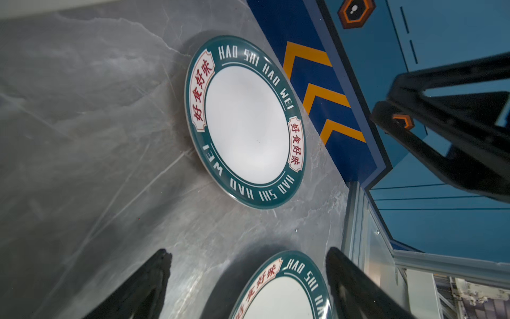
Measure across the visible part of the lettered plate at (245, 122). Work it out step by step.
True size: about 17.4 cm
Edge pixels: (221, 36), (268, 208)
Size in the image = sqrt((268 - 221)^2 + (208 - 36)^2) = 178 px
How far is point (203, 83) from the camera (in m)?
0.168
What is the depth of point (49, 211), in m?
0.095
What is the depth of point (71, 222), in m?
0.100
